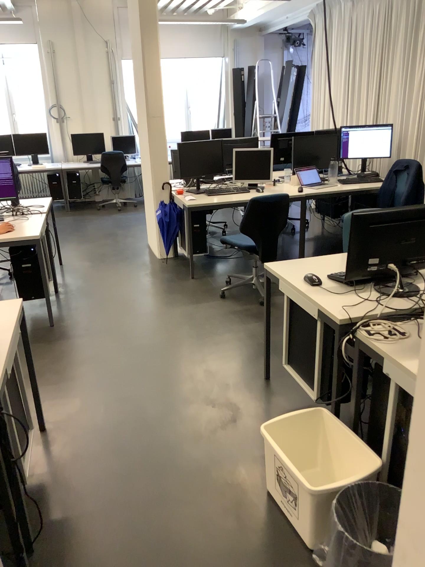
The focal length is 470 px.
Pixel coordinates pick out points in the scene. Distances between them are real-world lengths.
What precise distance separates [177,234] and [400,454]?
341 cm

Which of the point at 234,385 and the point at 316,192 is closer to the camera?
the point at 234,385

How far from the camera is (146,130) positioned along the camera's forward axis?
4855 millimetres

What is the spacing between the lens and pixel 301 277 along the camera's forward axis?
93.7 inches

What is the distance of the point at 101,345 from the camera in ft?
10.9

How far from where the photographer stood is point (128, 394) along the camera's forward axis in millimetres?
2729

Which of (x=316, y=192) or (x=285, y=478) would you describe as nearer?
(x=285, y=478)

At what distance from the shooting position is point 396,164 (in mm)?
4652

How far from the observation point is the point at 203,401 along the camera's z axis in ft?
8.70

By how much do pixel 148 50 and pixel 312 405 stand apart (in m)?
3.77

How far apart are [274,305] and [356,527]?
3.91 feet

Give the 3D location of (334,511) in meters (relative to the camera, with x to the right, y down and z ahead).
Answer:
(0.43, 0.82, 1.63)

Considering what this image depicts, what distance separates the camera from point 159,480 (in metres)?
2.07

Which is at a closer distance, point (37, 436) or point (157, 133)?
point (37, 436)

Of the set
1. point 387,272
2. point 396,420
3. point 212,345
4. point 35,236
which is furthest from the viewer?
point 35,236

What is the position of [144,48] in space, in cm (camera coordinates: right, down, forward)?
(-66, -223, 458)

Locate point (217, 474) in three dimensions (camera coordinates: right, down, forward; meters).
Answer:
(0.02, 0.88, 2.10)

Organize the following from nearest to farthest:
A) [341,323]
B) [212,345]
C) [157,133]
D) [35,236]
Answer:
1. [341,323]
2. [212,345]
3. [35,236]
4. [157,133]

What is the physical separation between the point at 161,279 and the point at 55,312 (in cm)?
110

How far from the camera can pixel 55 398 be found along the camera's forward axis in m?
2.71

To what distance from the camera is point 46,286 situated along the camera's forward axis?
3736 mm

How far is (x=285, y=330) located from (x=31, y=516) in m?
1.46

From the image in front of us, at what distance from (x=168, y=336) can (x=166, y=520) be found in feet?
5.40
